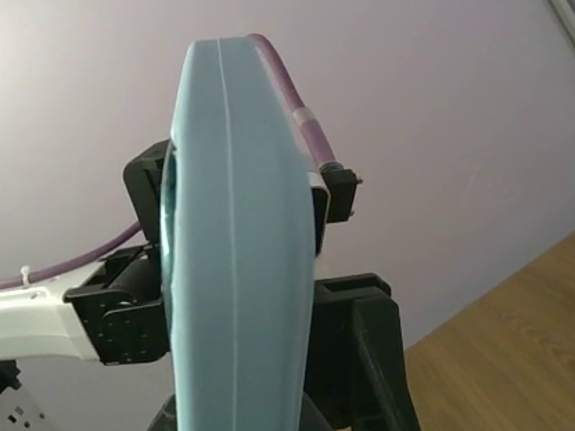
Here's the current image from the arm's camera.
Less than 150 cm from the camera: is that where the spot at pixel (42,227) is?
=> yep
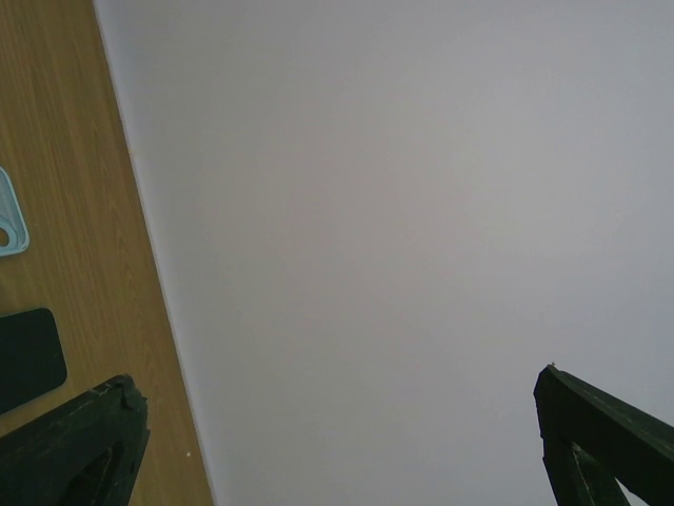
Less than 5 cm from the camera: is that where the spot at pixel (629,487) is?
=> nope
